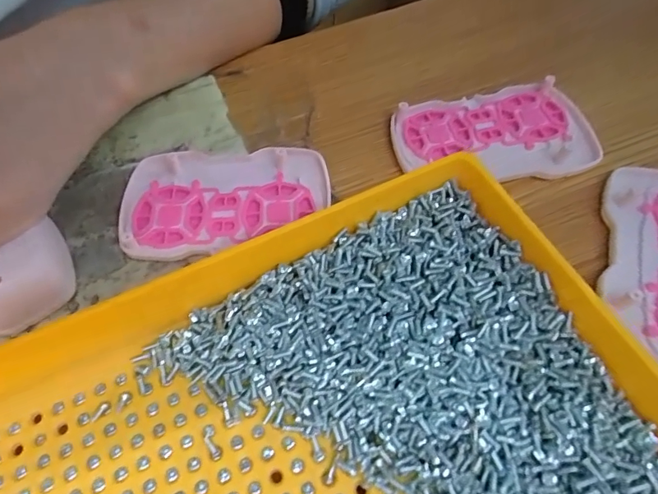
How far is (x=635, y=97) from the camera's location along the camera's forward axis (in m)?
0.330

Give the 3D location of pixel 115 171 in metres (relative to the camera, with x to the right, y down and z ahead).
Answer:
(-0.100, -0.035, 0.210)

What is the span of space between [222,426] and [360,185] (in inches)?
4.93

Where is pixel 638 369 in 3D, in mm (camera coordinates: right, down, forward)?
(84, 33, 130)

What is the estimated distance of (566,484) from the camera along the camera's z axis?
128 millimetres

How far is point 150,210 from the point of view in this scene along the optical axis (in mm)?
193

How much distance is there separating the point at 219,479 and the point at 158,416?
2.8 centimetres

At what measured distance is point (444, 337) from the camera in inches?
5.66

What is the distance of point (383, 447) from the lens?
0.454 ft

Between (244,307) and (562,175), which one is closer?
(244,307)

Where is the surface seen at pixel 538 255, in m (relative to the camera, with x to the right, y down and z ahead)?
(0.065, 0.003, 0.148)

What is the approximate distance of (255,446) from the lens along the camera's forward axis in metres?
0.142

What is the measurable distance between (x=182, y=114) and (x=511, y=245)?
0.165 meters

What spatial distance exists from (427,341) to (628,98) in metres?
0.304

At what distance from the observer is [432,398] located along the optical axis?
140 mm

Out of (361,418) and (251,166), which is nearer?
(361,418)

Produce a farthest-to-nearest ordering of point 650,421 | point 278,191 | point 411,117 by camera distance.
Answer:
point 411,117
point 278,191
point 650,421

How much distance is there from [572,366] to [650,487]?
34 millimetres

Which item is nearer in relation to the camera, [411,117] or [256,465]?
[256,465]

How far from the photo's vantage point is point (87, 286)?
18.0 centimetres

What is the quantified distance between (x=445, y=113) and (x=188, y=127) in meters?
0.125

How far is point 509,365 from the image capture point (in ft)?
0.459

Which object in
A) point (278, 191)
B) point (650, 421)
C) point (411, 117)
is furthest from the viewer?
point (411, 117)
